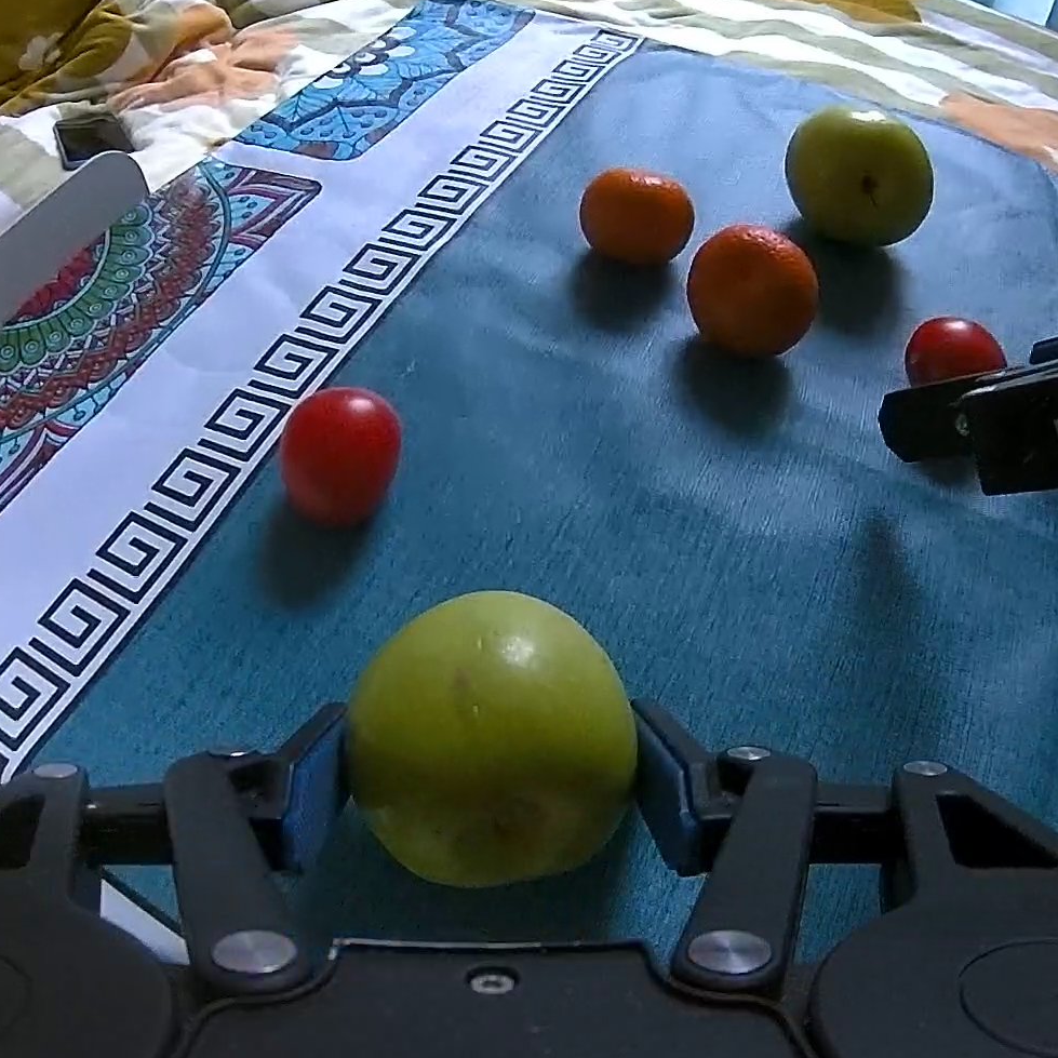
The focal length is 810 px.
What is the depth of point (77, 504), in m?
0.208
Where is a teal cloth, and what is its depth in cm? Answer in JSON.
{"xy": [827, 600], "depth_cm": 18.5}
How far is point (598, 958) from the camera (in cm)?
6.3
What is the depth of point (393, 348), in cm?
23.7
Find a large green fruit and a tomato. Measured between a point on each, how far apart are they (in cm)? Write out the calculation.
Large green fruit: pixel (491, 746), depth: about 11.7 cm
Tomato: pixel (340, 434), depth: about 18.9 cm
Offset across the image: about 6.6 cm
Depth offset = 18.9 - 11.7 = 7.2 cm
Distance = sqrt(offset across the image^2 + depth offset^2) = sqrt(6.6^2 + 7.2^2) = 9.8 cm
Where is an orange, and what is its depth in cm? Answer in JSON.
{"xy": [749, 283], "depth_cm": 21.0}
